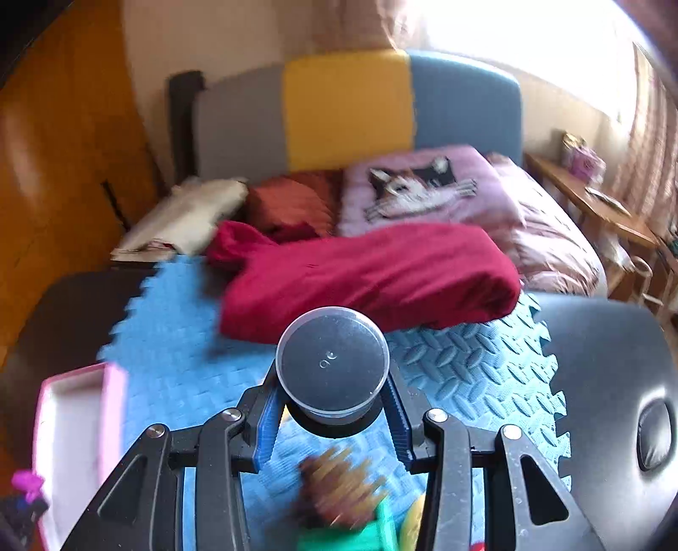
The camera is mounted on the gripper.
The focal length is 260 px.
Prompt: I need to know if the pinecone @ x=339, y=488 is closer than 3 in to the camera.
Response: no

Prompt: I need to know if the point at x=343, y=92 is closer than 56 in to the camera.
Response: yes

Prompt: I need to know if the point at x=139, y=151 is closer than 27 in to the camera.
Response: no

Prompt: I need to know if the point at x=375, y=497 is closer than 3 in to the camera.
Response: no

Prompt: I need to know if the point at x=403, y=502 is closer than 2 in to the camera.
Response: no

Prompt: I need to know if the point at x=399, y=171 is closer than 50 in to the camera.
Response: yes

